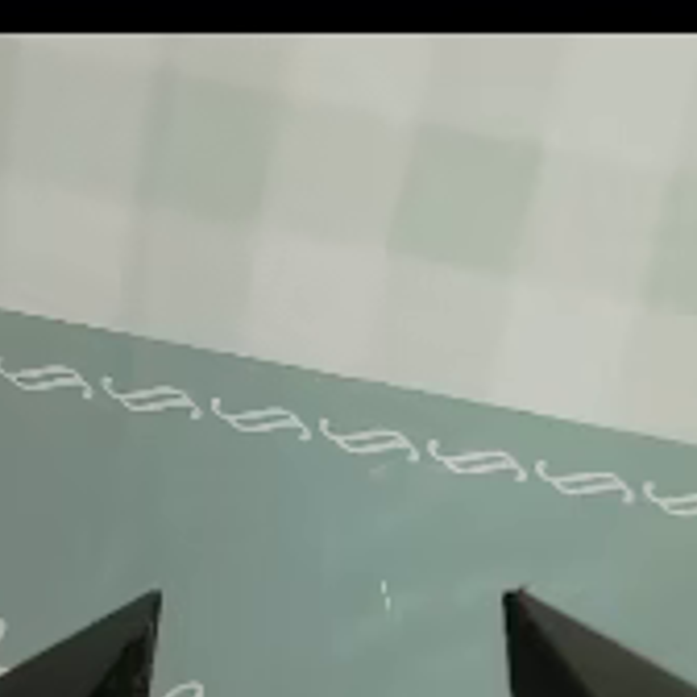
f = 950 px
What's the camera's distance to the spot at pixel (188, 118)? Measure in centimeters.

29.9 cm.

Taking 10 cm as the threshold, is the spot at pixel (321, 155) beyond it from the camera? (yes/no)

Yes.

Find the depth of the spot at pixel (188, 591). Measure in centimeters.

31.2 cm.

